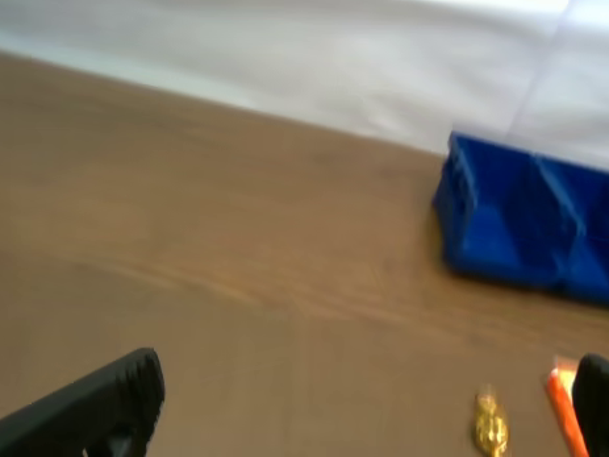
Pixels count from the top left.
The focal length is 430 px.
On which side, left or right, of the fingers is the blue three-compartment tray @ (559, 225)? Answer in a sentence. -> Relative to the end effector, the blue three-compartment tray falls on the right.
Is the gripper more to the left than the gold candy is? Return a boolean. -> true
how far ahead of the gripper tips is the blue three-compartment tray along its axis
Answer in a sentence. -> The remaining forward travel before the fingers are even with the blue three-compartment tray is 284 millimeters.
How far forward must the end effector still travel before its fingertips draw even with the gold candy? Answer in a sentence. -> Looking down the gripper's axis, the fingertips are behind the gold candy by 120 millimeters.
